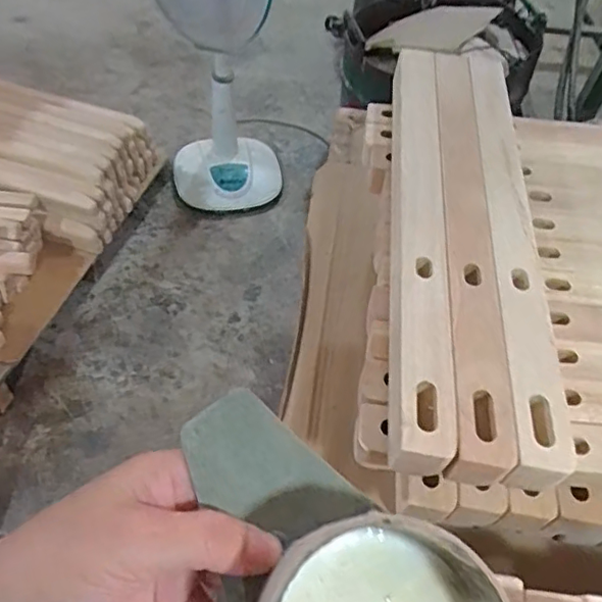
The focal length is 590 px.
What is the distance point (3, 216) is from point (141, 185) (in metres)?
0.366

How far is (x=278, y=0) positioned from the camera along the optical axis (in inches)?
86.23

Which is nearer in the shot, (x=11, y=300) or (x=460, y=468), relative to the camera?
(x=460, y=468)

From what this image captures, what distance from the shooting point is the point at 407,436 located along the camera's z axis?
337mm

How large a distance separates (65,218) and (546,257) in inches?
50.81

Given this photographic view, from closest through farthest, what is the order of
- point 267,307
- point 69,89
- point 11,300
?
point 11,300, point 267,307, point 69,89

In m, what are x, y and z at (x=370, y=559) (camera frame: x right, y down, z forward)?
(0.026, 0.095, 0.217)

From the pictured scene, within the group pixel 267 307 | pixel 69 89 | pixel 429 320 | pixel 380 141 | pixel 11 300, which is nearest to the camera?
pixel 429 320

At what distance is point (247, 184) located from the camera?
5.849ft

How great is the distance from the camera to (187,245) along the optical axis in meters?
1.712

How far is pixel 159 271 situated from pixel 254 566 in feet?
4.952

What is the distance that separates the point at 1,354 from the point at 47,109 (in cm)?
62.0

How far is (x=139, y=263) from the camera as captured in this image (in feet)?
5.496

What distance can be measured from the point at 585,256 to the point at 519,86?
1.403 metres

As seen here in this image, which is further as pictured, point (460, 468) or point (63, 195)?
point (63, 195)

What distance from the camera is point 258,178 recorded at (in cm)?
179.9

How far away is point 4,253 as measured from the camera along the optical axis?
1.330 meters

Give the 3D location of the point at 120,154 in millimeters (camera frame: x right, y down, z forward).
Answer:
(-458, -372, 1498)

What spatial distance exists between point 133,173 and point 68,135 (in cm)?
18.2

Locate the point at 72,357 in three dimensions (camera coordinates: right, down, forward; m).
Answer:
(-0.567, 0.141, 1.466)

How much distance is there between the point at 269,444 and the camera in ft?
0.780

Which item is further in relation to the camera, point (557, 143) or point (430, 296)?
point (557, 143)

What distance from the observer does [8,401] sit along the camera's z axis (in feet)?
4.528
